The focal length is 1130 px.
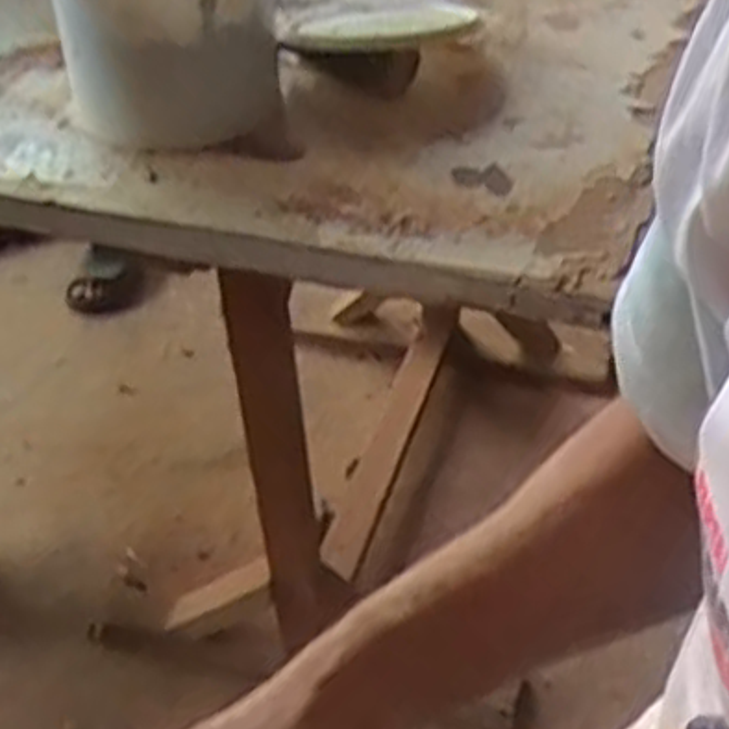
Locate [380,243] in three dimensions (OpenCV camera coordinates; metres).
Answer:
(0.011, -0.086, 0.802)

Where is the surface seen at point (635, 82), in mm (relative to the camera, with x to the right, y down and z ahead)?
(229, -238, 949)

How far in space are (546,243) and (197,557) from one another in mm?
1018

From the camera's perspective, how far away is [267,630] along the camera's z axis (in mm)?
1477

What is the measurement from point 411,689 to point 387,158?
20.21 inches

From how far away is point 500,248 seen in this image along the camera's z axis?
78.8 centimetres

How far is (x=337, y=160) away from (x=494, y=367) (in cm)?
107.0

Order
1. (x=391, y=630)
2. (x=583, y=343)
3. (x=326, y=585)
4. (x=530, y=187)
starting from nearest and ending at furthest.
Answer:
(x=391, y=630) < (x=530, y=187) < (x=326, y=585) < (x=583, y=343)

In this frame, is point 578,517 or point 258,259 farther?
point 258,259

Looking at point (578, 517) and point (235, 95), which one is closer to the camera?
point (578, 517)

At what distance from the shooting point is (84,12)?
0.880 m

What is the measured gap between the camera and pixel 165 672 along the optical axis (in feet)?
4.968

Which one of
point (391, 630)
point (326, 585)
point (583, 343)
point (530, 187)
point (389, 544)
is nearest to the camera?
point (391, 630)

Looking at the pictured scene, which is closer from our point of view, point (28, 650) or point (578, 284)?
point (578, 284)

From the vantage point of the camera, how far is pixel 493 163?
0.861 m

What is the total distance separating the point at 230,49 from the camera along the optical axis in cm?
87.1

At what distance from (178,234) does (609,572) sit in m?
0.454

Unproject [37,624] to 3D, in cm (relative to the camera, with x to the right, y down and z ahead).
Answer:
(-45.9, 36.5, 158.9)

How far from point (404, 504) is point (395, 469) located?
0.181 feet

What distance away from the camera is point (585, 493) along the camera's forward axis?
1.514 ft

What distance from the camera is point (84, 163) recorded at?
2.881 feet

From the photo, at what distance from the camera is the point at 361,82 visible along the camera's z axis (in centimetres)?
94.5

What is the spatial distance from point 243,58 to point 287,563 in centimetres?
67.0
